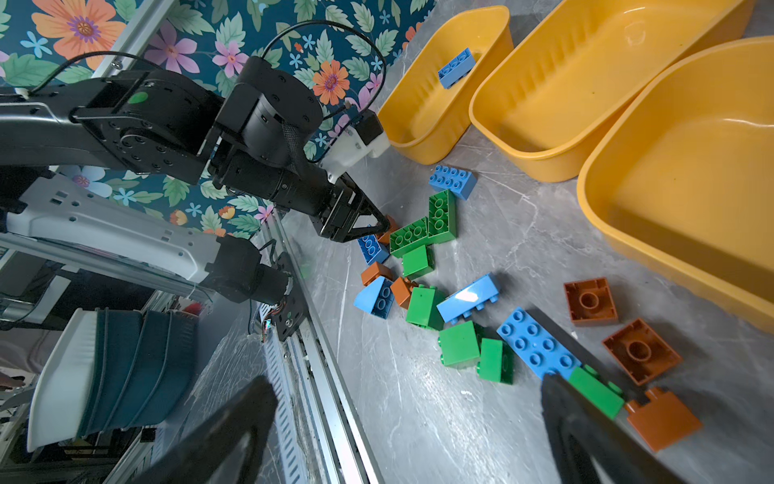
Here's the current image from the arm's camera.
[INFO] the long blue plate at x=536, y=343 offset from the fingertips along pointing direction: 0.11 metres
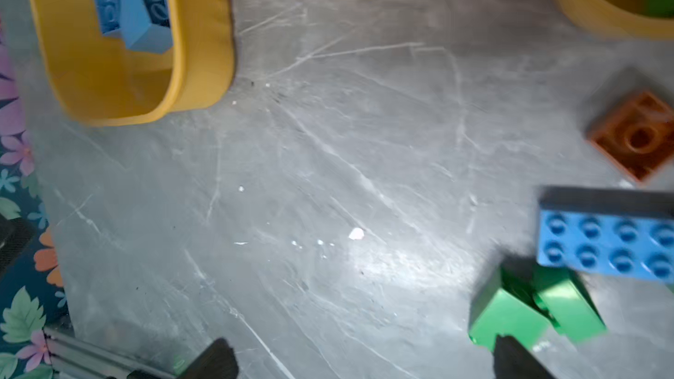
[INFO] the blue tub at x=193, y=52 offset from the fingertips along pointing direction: 0.17 metres
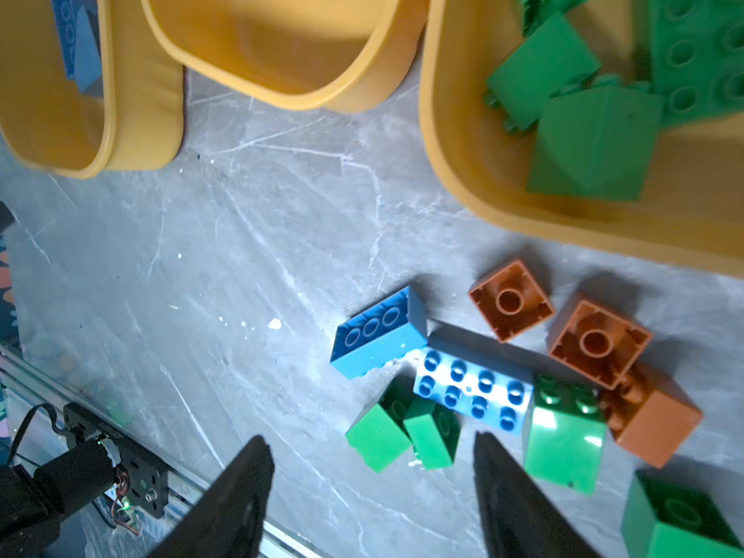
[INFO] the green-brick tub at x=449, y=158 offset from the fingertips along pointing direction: 0.07 metres
